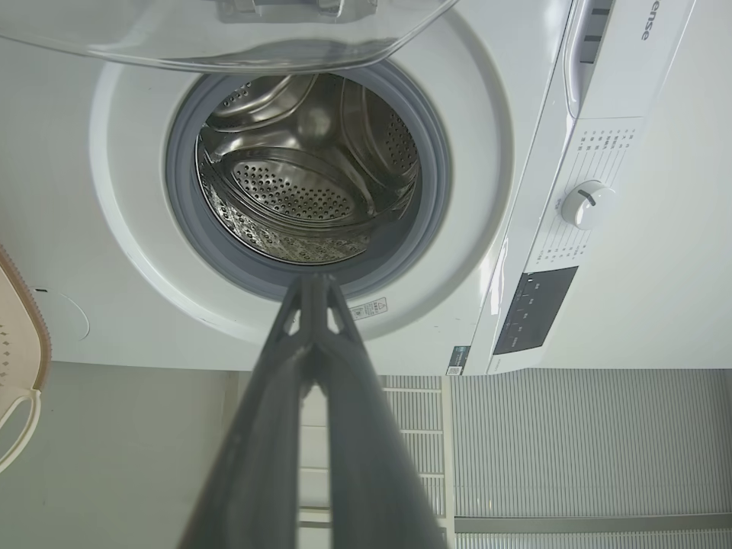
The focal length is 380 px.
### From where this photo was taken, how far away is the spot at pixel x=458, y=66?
About 38.7 cm.

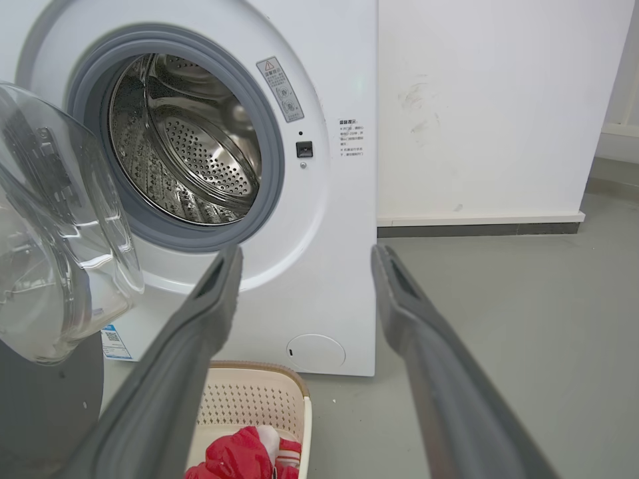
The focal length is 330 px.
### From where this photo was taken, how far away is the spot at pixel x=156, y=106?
About 81.1 cm.

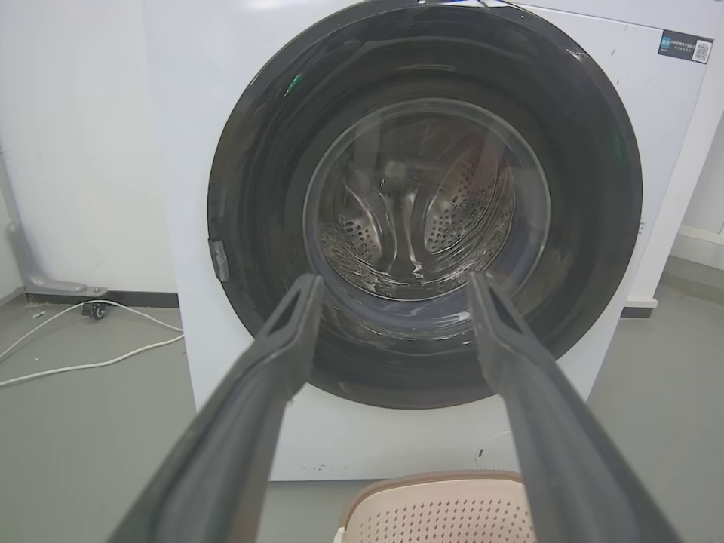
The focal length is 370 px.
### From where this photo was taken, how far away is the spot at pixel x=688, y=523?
About 57.4 cm.

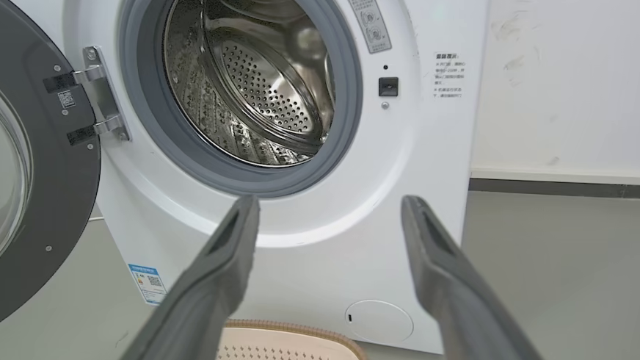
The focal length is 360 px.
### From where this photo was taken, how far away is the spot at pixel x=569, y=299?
About 71.0 cm.

